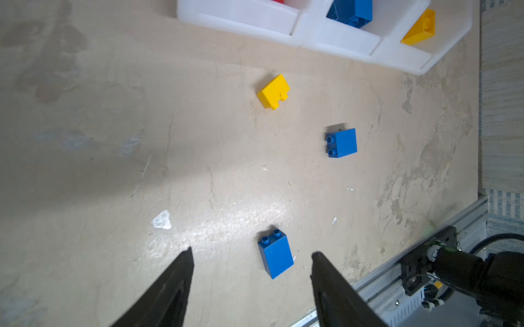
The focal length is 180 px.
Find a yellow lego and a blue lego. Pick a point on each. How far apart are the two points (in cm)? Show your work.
Yellow lego: pixel (275, 91), depth ≈ 19.8 cm
Blue lego: pixel (273, 244), depth ≈ 20.6 cm
Difference in the image plane ≈ 15.8 cm
Depth difference = 20.6 - 19.8 = 0.8 cm
Straight-line distance = √(difference in the image plane² + depth difference²) = √(15.8² + 0.8²) = 15.8 cm
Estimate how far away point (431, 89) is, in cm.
35.9
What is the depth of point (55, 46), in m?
0.137
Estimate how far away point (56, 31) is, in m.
0.137
